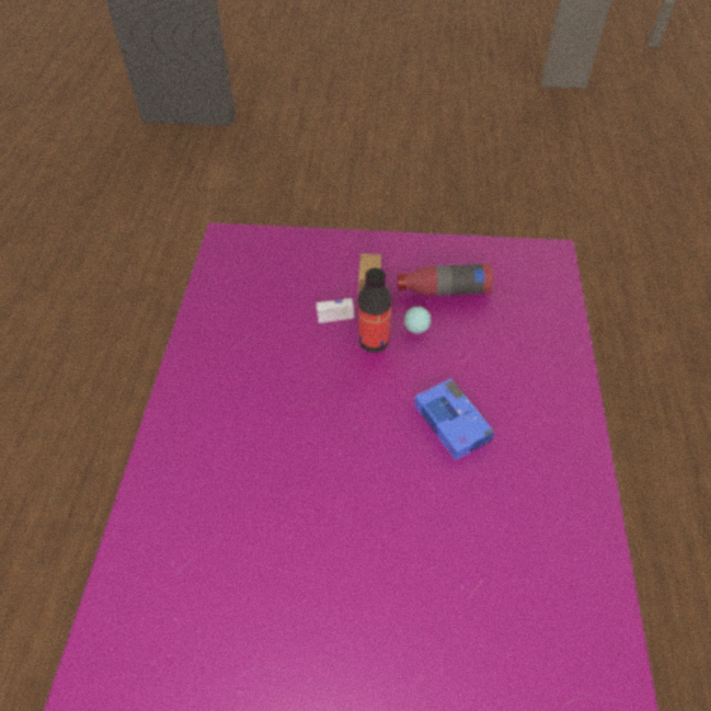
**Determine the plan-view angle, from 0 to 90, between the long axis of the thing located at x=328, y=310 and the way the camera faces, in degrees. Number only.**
81

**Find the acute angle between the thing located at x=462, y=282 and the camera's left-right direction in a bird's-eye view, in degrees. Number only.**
2

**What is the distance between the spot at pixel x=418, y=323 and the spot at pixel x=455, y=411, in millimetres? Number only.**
169

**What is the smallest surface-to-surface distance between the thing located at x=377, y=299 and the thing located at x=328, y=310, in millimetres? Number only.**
34

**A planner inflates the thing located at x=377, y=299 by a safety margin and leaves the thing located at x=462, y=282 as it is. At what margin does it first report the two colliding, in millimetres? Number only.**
78

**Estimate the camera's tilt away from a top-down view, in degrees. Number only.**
38

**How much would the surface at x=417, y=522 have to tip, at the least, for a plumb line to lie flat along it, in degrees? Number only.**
90

